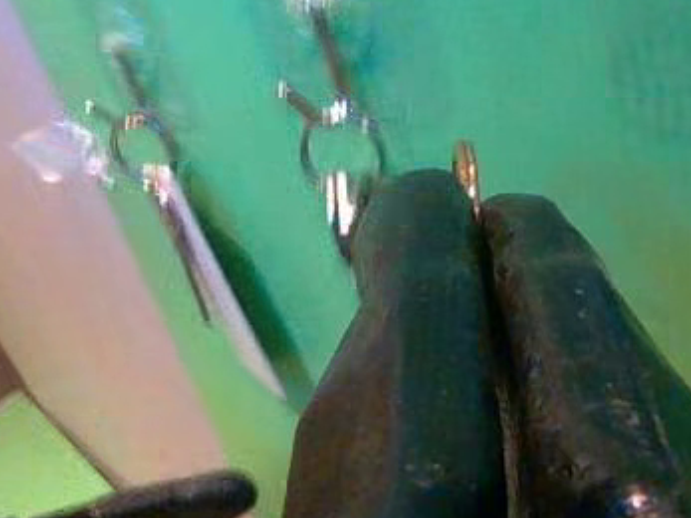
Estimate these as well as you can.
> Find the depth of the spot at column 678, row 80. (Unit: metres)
approx. 0.110 metres
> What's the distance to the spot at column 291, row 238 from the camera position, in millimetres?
approx. 227 millimetres
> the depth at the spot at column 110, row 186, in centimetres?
approx. 32.0 centimetres
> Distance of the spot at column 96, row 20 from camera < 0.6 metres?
yes
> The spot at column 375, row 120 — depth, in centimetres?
approx. 16.7 centimetres
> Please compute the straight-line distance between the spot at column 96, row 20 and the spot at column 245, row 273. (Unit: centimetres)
approx. 9.2 centimetres
